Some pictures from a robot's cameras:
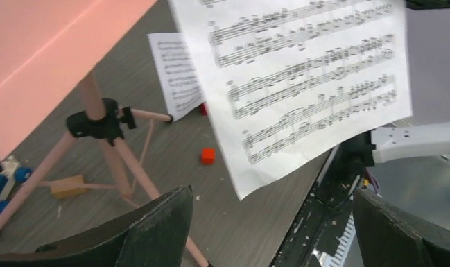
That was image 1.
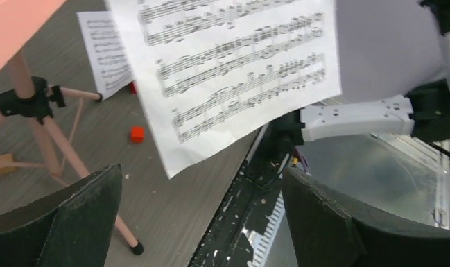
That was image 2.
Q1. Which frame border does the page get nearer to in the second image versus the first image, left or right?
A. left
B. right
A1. A. left

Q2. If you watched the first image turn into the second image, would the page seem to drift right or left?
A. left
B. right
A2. A. left

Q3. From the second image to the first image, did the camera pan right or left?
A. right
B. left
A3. B. left

